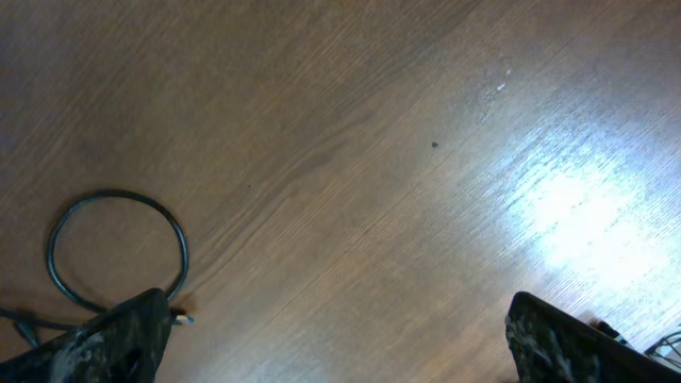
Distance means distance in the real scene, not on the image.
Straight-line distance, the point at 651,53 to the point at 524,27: 11.5cm.
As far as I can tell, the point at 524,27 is 28.8cm from the camera.
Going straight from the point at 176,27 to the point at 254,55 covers 6.8cm.
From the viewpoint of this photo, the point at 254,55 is 28.9cm away.
